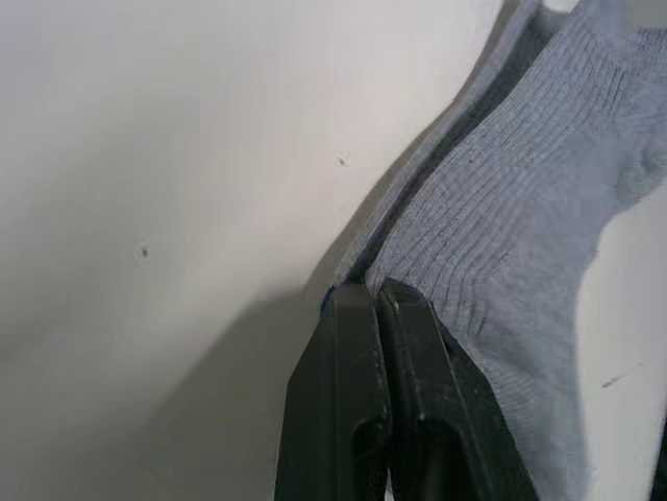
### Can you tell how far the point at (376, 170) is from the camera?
around 11.2 cm

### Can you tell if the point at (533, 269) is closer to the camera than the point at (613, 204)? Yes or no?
yes

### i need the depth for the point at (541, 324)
around 12.0 cm

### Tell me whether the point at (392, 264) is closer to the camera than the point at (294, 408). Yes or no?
no

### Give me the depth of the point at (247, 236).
around 10.3 cm

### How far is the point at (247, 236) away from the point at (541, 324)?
around 8.8 cm

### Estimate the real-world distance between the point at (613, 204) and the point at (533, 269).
around 6.0 cm

